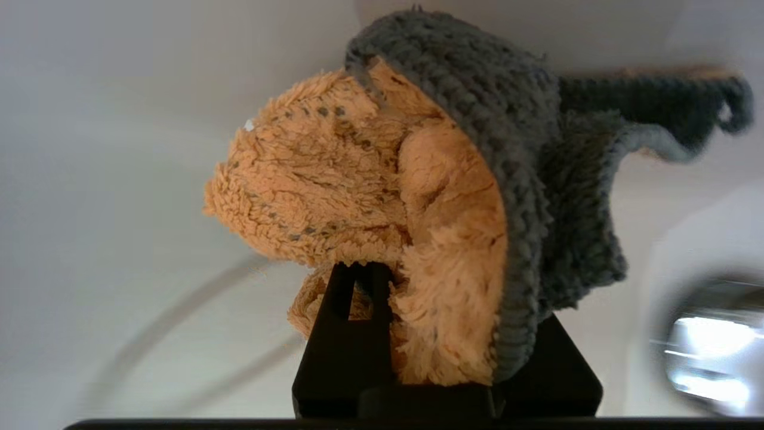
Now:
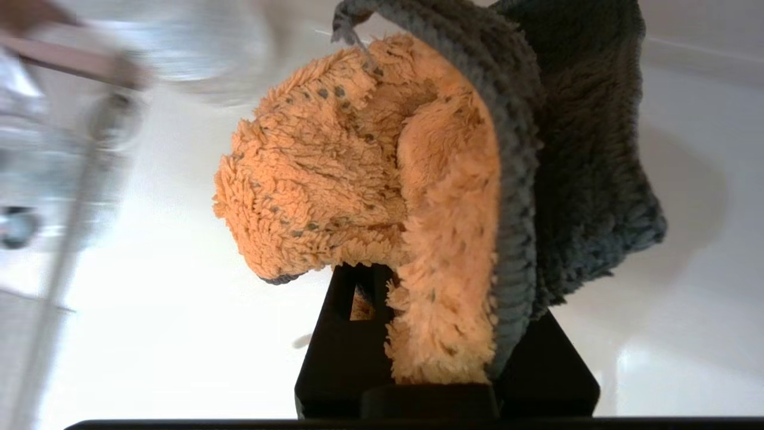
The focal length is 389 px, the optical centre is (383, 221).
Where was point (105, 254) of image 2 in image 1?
out of view
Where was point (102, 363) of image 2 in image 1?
out of view
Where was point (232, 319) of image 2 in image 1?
out of view
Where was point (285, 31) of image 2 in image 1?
out of view
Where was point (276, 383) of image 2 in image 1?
out of view
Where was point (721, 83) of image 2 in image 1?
out of view
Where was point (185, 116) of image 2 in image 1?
out of view
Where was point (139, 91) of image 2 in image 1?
out of view
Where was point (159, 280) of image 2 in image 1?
out of view
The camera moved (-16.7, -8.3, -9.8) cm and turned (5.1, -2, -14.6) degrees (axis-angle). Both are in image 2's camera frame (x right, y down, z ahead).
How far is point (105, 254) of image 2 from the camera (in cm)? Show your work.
In image 1: out of view, so can't triangulate
Depth ≈ 29.2 cm
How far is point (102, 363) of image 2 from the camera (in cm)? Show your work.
In image 1: out of view, so can't triangulate
Depth ≈ 28.4 cm
